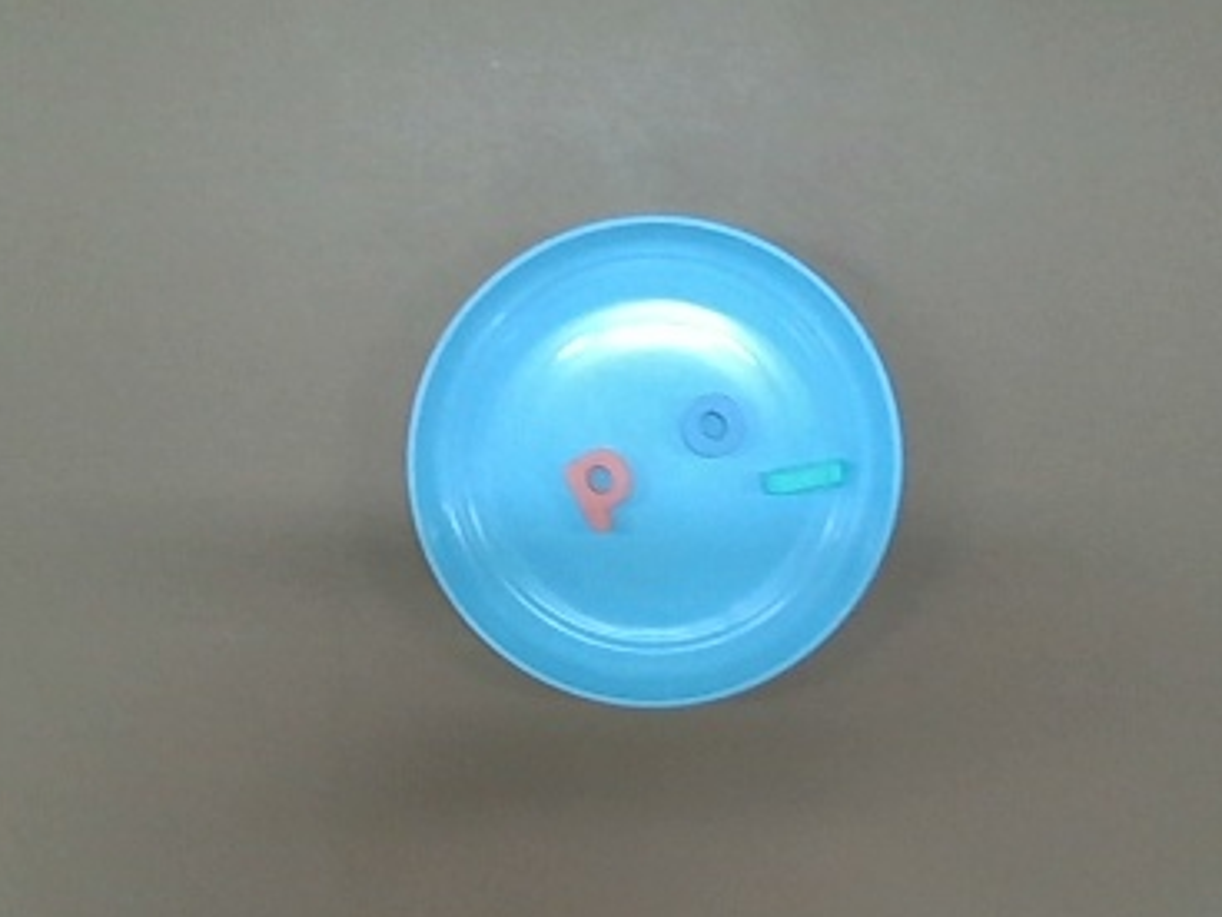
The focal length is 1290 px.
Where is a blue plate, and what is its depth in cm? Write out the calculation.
Location: (652, 616)
Edges: (406, 463), (901, 463)
Span in the image = 901 - 406 = 495 px
Actual span ≈ 19.8 cm
Depth = focal length · actual span / span in the image = 1290 · 19.8 / 495 = 51.6 cm
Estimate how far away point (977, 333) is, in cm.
52.7
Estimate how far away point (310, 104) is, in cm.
51.1
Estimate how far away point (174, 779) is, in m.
0.572
